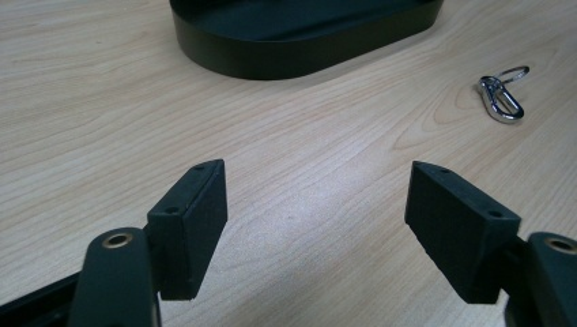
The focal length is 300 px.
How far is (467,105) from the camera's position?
0.22 meters

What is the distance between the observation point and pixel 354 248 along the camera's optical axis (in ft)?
0.47

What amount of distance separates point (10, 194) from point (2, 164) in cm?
2.4

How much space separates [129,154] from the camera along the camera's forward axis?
0.17 metres

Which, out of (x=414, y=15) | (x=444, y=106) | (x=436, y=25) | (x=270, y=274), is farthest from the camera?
(x=436, y=25)

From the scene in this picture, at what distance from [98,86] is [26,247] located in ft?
0.40

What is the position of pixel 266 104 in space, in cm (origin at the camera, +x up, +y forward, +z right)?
(4.2, 20.8, -1.6)

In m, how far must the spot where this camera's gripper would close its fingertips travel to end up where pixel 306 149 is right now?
0.07

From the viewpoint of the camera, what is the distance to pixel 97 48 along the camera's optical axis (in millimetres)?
240

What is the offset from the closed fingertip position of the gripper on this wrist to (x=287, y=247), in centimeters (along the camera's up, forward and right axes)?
(-3.2, 2.7, -1.0)

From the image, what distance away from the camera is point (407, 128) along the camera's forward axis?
0.20m

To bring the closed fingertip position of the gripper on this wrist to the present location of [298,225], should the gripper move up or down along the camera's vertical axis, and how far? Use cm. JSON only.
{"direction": "down", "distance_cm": 2.3}

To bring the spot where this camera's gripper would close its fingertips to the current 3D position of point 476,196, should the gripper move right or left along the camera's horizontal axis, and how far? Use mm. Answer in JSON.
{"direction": "right", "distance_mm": 39}

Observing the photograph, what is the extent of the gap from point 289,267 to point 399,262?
52 mm

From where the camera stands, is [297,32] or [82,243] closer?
[82,243]

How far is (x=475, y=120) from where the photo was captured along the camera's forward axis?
21.1 centimetres

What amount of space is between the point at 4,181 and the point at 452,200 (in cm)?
20.6

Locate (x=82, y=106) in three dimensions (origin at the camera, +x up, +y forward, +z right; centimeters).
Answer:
(3.8, 19.4, -13.7)

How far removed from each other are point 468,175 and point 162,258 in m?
0.18

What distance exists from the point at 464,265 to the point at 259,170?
115 millimetres

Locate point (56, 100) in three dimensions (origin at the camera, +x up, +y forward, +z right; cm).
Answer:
(4.3, 19.7, -15.6)

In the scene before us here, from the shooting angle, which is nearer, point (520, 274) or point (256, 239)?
point (520, 274)

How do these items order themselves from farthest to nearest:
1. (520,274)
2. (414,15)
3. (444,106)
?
(414,15) > (444,106) > (520,274)

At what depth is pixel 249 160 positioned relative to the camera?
174mm

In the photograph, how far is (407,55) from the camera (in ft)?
0.87

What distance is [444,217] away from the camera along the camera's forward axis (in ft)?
0.27

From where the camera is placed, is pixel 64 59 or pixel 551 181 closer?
pixel 551 181
